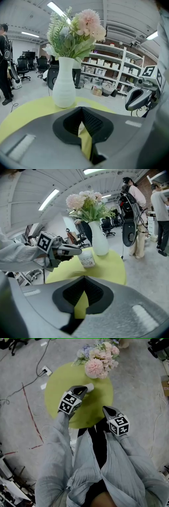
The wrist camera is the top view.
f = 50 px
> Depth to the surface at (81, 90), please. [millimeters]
around 1778 millimeters
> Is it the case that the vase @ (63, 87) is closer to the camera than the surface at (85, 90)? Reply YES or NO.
YES
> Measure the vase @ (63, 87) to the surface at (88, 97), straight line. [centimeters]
around 139.8 centimeters
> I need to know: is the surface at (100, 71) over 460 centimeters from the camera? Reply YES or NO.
NO
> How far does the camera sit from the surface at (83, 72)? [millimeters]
around 2068 millimeters
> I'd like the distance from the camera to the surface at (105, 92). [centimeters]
around 164.3 centimeters
